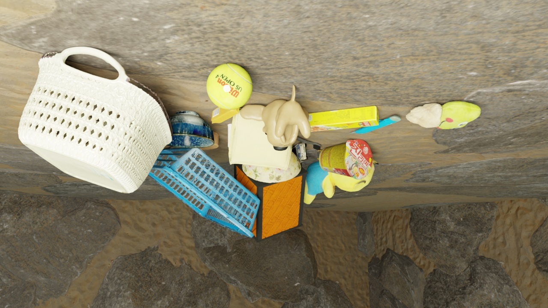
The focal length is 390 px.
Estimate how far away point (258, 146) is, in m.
0.727
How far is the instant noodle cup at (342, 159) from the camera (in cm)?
101.9
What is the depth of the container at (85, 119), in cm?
61.0
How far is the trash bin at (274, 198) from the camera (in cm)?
103.3
